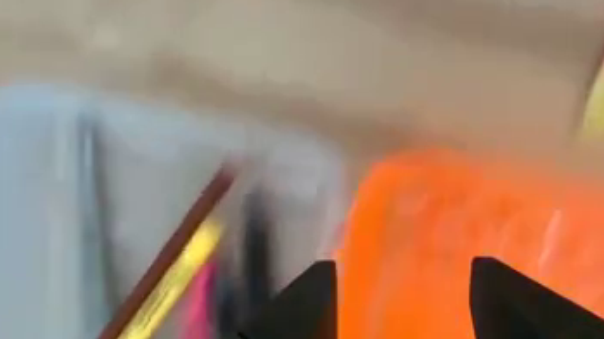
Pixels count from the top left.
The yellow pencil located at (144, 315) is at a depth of 22.7 cm.
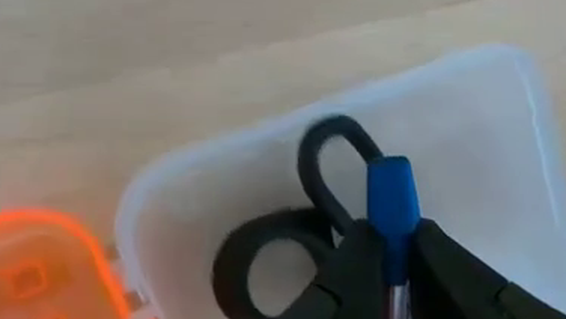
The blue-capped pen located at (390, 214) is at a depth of 9.6 cm.
